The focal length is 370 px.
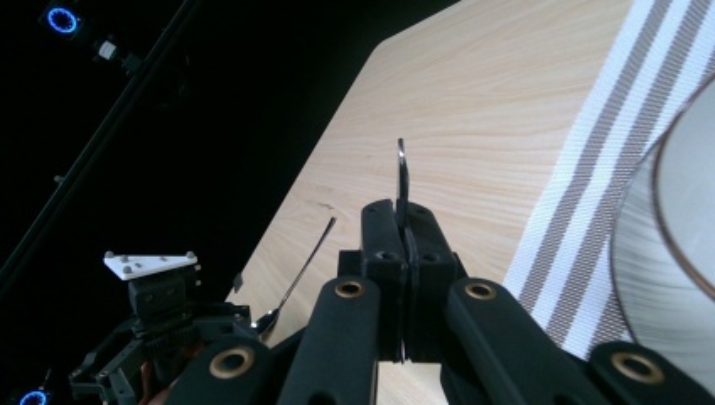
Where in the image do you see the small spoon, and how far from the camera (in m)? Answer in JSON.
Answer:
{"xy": [294, 282], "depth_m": 0.460}

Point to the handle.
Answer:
(402, 181)

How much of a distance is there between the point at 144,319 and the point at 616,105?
40.4cm

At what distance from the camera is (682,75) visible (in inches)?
8.22

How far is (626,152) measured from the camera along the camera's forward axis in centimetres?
21.0

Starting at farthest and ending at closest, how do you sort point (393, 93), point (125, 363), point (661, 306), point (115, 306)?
1. point (115, 306)
2. point (393, 93)
3. point (125, 363)
4. point (661, 306)

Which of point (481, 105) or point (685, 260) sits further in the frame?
point (481, 105)

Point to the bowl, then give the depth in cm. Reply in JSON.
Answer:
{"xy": [675, 253], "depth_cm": 10.6}

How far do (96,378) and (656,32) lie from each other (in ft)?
1.489

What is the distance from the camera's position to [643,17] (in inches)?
9.86

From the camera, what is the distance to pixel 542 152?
259mm

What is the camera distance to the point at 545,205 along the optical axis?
9.26 inches

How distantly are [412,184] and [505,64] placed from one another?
0.144 meters

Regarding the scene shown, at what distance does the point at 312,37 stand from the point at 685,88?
3.932 ft

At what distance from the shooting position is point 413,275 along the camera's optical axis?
0.263 feet

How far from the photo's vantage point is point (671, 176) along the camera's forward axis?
11.9 centimetres

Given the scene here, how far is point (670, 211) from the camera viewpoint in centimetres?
11.4

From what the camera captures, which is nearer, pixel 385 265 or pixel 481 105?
pixel 385 265

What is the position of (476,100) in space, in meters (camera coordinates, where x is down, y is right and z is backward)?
(-0.099, 0.116, -0.354)

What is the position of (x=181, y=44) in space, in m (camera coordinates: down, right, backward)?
(-0.458, -0.510, -1.058)
